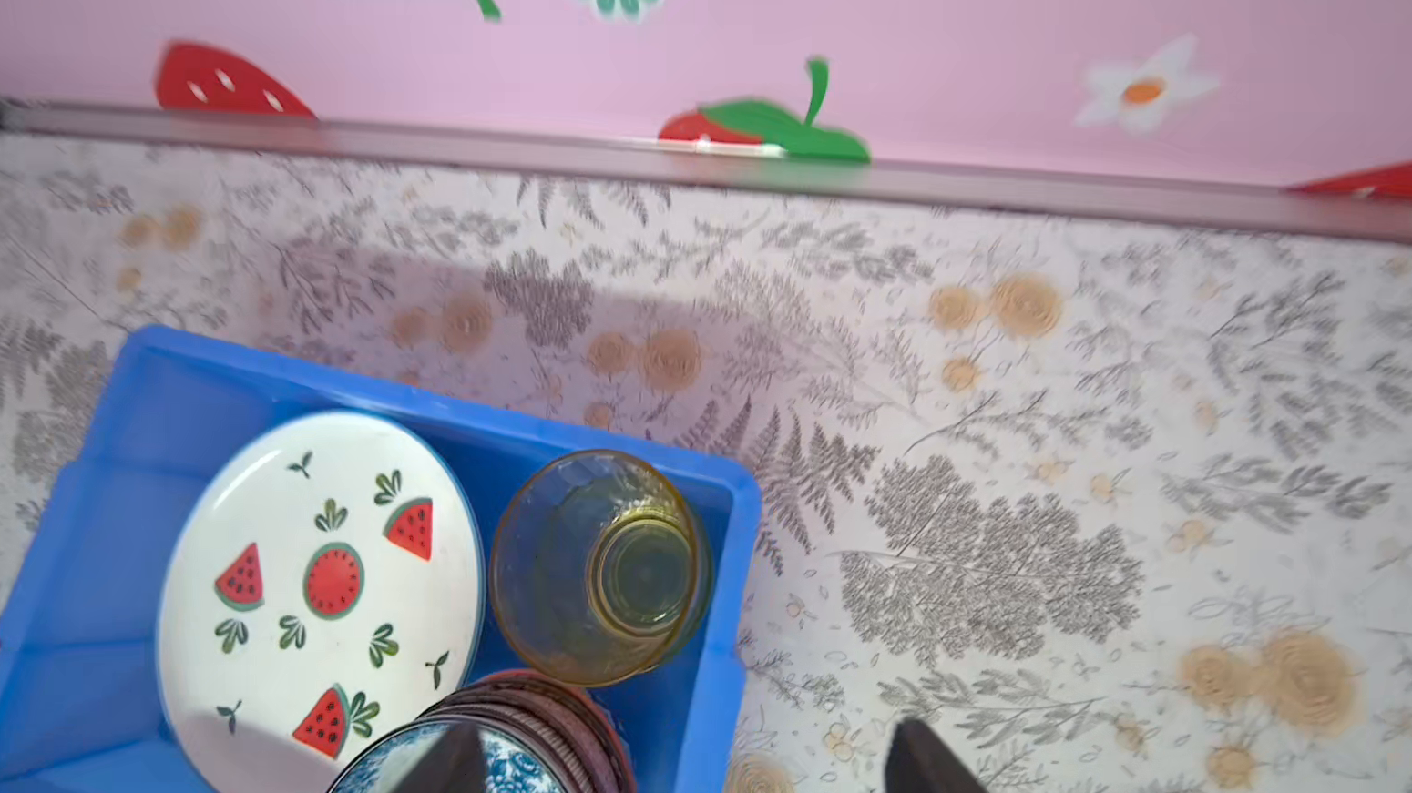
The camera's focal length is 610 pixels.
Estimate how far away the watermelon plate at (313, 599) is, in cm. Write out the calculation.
Physical size ≈ 20.6 cm
Opposite edges: (168, 725), (452, 477)
Size in pixels = sqrt((452 - 168)^2 + (725 - 477)^2) = 377 px
Distance from the camera = focal length * physical size / size in pixels = 610 * 20.6 / 377 = 33.3 cm
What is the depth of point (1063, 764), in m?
0.315
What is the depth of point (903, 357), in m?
0.372
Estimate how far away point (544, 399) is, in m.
0.402
